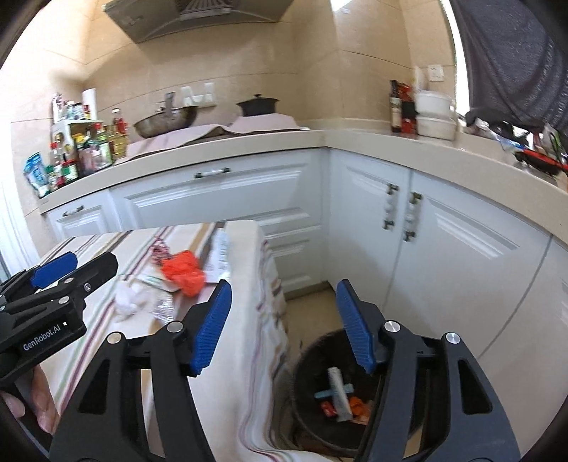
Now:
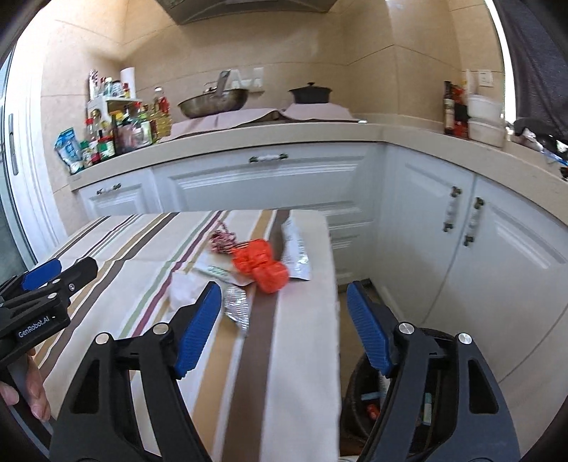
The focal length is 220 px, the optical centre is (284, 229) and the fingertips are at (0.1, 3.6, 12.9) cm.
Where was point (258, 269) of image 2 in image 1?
[179, 276]
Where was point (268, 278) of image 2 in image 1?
[186, 284]
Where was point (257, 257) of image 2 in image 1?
[179, 266]
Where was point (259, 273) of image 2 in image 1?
[180, 280]
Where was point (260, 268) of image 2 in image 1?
[180, 276]
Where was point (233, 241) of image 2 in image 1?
[168, 253]
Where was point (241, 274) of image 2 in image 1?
[170, 281]
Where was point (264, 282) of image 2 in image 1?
[185, 288]
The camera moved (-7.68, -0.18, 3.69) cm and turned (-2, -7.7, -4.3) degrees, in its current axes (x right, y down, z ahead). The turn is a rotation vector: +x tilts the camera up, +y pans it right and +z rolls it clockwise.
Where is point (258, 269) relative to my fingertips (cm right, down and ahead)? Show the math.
In image 1: (179, 276)
Lens distortion: too large to triangulate
Depth ~ 24.1 cm
Right of the camera ~ -3.0 cm
Down from the camera ~ 4.4 cm
Offset = (right, down, depth) - fingertips = (-3.0, 4.4, 24.1) - (0.1, 3.6, 12.9) = (-3.1, 0.8, 11.2) cm
Between the fingers? no
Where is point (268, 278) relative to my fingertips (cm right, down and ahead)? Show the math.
In image 1: (186, 284)
Lens distortion: too large to triangulate
Depth ~ 23.6 cm
Right of the camera = (x - centre x) * depth / focal length = (268 - 284) * 23.6 / 220 = -1.7 cm
Down from the camera = (y - centre y) * depth / focal length = (278 - 229) * 23.6 / 220 = 5.3 cm
Offset = (right, down, depth) - fingertips = (-1.7, 5.3, 23.6) - (0.1, 3.6, 12.9) = (-1.8, 1.7, 10.7) cm
Between the fingers? no
